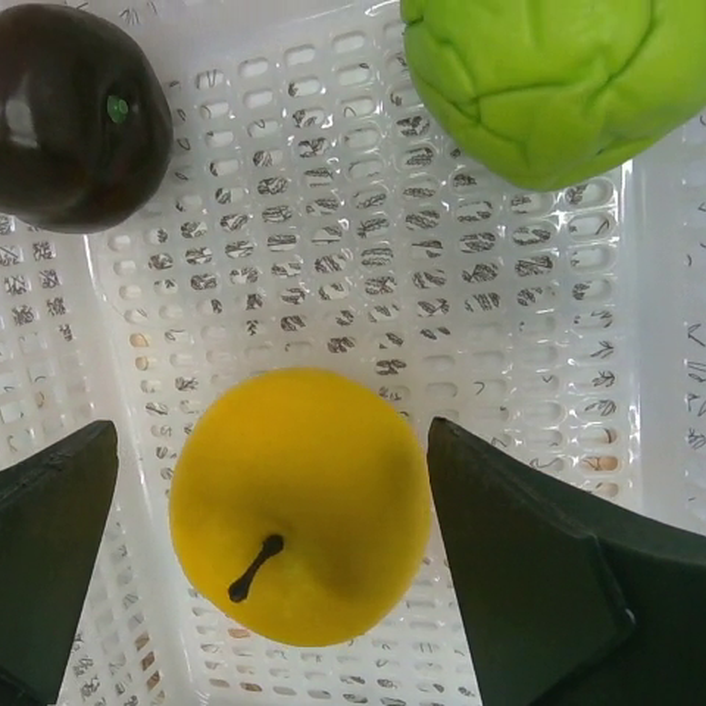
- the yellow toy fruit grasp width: 7.4 cm.
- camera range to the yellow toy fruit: 14.6 cm.
